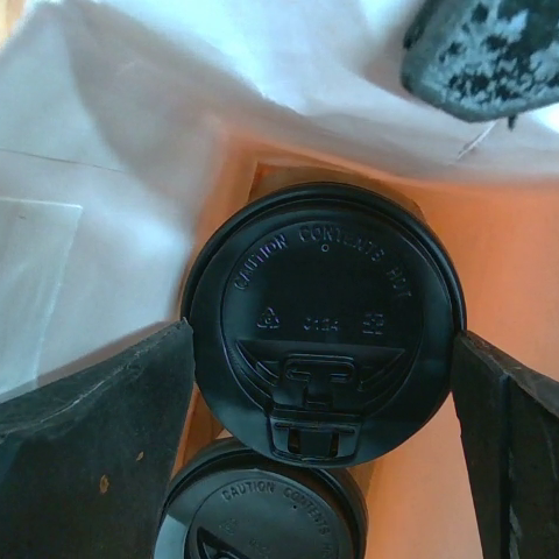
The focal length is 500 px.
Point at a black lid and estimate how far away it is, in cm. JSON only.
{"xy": [323, 309], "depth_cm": 13.9}
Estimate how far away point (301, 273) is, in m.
0.137
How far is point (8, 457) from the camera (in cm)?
6.6
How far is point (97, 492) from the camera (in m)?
0.090
